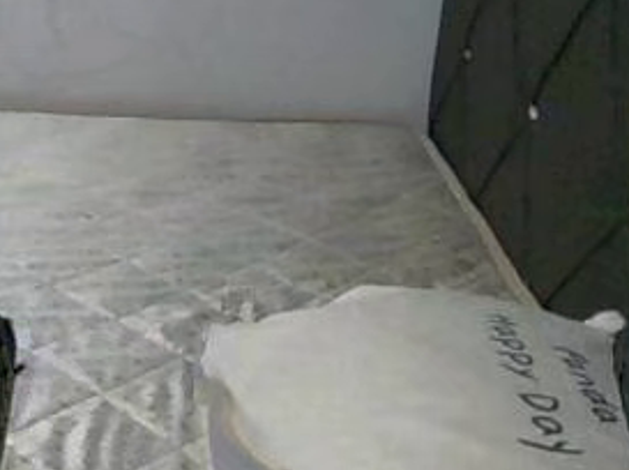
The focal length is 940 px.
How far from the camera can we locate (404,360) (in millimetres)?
567

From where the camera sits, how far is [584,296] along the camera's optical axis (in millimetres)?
861

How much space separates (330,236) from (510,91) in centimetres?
25.8

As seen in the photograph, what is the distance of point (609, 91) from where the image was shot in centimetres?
83.3

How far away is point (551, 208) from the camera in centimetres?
94.1

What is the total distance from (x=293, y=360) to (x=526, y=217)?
47.6 centimetres

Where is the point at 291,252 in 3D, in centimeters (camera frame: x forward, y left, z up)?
(102.1, 2.6, -2.0)

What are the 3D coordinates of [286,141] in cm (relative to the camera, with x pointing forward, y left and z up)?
(133.2, 4.0, 13.0)

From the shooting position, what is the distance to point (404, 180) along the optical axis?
1226 millimetres

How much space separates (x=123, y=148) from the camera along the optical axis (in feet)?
4.142

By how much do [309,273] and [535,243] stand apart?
23.3cm

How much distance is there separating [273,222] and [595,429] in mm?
627

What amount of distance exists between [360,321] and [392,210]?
20.51 inches

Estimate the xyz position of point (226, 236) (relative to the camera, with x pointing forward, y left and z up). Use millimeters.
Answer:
(1044, 98, -2)

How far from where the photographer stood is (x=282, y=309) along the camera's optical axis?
91.3 centimetres

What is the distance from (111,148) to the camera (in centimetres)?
126.0

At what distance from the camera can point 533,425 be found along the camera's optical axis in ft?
1.642

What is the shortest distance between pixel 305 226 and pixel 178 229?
14.6 centimetres
